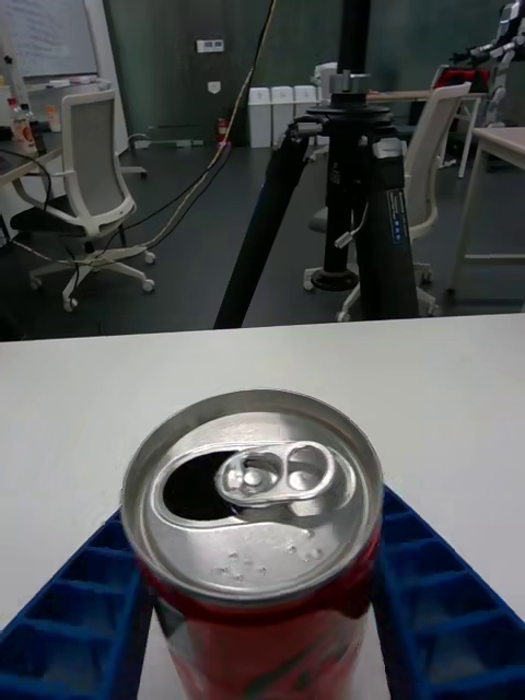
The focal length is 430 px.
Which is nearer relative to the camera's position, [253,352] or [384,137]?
[253,352]

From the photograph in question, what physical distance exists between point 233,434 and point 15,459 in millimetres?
185

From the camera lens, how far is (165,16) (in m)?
5.374

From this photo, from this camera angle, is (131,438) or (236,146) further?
(236,146)

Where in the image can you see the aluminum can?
(257, 515)

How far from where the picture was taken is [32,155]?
1709mm

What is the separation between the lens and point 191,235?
10.008 ft

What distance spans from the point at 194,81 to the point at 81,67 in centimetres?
252.2

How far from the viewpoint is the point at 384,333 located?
0.320 m

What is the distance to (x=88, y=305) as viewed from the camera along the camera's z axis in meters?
2.197

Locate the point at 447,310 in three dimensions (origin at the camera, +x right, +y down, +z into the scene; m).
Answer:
(0.894, -0.205, 2.024)

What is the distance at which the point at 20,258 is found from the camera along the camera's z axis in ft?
9.199

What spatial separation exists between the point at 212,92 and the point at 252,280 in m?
6.192

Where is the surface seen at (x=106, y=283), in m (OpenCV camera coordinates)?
(-0.860, -0.392, 2.412)

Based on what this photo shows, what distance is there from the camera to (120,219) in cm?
220.8

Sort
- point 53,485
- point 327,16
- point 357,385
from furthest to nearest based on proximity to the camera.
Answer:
1. point 327,16
2. point 357,385
3. point 53,485

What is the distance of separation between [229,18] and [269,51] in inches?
24.27

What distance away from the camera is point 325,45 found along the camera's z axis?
532.6cm
